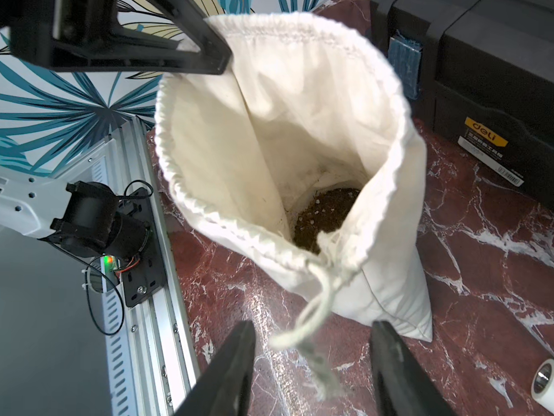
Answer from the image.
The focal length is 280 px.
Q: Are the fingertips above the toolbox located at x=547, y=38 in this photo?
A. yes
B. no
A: B
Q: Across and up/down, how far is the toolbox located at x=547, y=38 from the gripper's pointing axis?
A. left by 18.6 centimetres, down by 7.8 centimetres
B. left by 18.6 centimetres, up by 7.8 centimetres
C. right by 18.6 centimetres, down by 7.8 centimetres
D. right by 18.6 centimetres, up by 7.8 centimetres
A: D
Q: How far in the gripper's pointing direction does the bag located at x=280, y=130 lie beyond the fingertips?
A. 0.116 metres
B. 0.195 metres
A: A
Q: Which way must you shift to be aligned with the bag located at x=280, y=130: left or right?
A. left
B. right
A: A
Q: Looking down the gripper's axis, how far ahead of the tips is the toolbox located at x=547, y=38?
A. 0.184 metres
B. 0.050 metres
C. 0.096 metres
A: A
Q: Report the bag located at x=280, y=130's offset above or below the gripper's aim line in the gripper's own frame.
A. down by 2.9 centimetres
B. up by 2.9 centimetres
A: B
